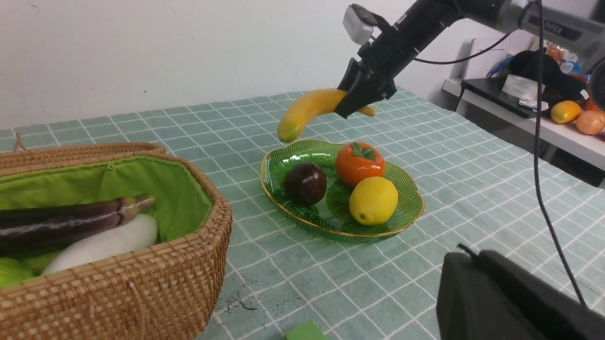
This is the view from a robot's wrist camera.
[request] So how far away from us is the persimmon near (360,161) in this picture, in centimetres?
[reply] 66.0
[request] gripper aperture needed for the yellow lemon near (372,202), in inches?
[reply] 2.6
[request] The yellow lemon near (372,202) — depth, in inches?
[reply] 23.1
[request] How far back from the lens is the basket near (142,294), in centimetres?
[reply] 33.7
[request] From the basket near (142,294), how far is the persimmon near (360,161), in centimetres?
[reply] 40.4
